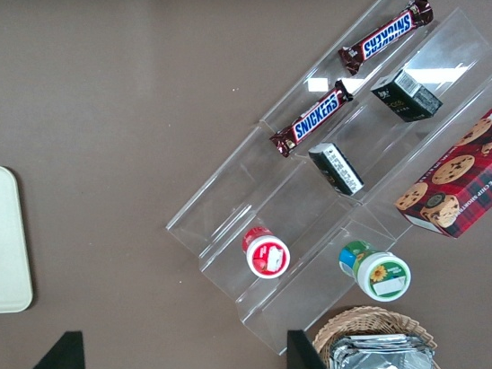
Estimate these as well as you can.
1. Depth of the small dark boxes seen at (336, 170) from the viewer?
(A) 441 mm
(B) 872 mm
(A)
